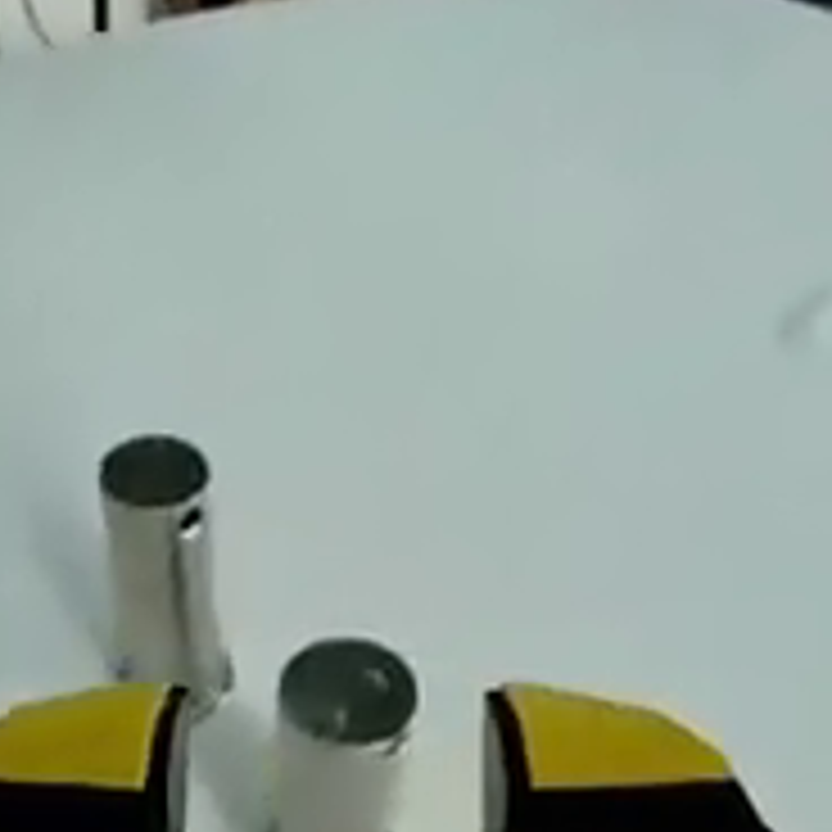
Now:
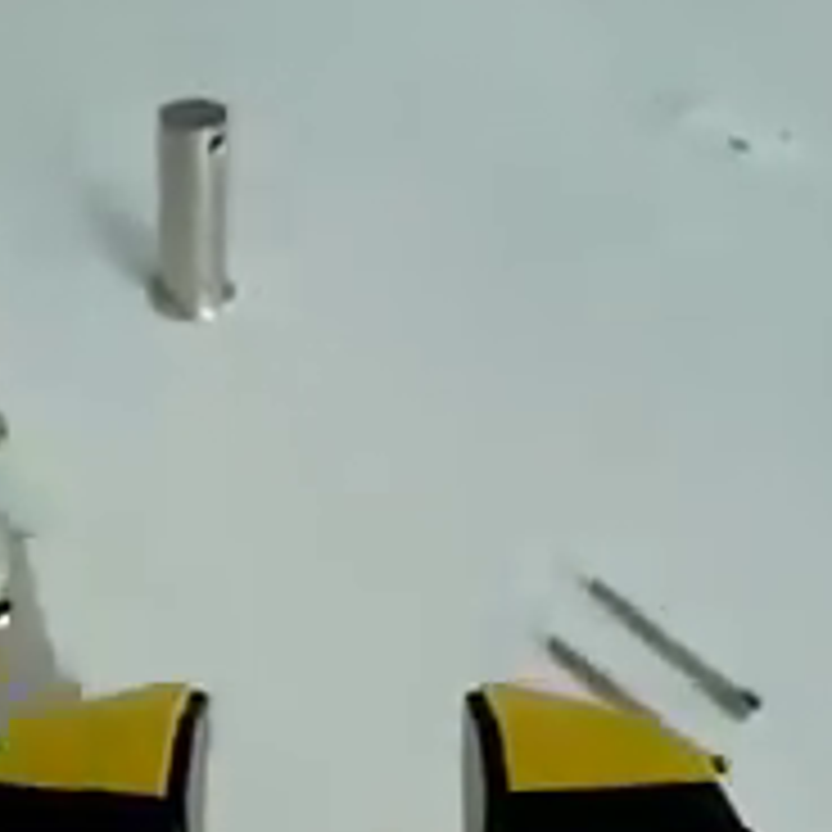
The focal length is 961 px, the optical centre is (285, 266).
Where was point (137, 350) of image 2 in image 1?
hidden
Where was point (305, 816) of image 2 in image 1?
out of view
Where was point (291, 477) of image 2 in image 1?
out of view
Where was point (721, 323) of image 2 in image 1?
out of view
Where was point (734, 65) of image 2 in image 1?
out of view
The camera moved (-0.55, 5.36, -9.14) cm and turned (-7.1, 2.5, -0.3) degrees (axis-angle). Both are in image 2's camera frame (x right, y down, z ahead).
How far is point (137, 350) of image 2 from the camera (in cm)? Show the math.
Same point in image 1: hidden, so can't triangulate
Estimated depth ≈ 27.7 cm
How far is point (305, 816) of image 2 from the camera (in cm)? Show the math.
Same point in image 1: out of view, so can't triangulate
Estimated depth ≈ 16.9 cm
